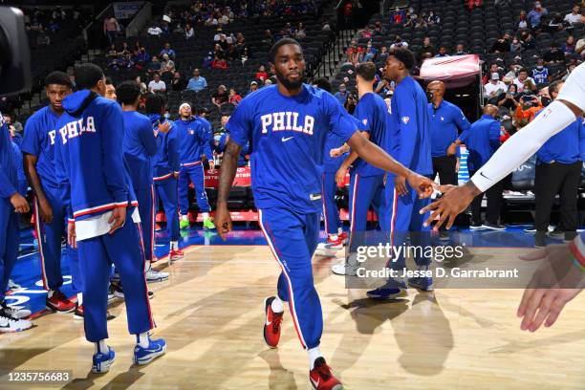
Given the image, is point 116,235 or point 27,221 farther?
point 27,221

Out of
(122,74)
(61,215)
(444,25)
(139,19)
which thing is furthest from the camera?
(139,19)

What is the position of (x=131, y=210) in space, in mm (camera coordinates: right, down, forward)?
(-1050, 103, 3871)

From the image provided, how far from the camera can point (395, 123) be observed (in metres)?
5.06

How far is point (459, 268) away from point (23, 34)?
5.07m

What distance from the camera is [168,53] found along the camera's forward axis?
744 inches

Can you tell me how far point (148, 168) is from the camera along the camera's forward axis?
5.86 m

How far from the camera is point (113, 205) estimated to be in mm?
3689

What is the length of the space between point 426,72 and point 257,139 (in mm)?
9291

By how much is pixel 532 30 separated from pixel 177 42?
37.7 ft

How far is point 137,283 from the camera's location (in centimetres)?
378

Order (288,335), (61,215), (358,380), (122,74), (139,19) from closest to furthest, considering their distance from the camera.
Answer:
(358,380)
(288,335)
(61,215)
(122,74)
(139,19)

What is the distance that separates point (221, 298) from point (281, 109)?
2.43 metres

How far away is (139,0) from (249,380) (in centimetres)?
2300

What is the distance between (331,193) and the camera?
282 inches

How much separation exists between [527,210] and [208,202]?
5107mm

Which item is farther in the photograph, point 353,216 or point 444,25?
point 444,25

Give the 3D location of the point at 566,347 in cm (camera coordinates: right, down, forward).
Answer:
(177, 98, 384)

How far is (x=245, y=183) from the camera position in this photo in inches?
386

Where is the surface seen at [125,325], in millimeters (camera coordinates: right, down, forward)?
(-1337, 1046, 4758)

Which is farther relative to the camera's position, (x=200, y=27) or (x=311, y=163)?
(x=200, y=27)

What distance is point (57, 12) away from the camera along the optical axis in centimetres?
2356

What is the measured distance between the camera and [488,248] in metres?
7.17
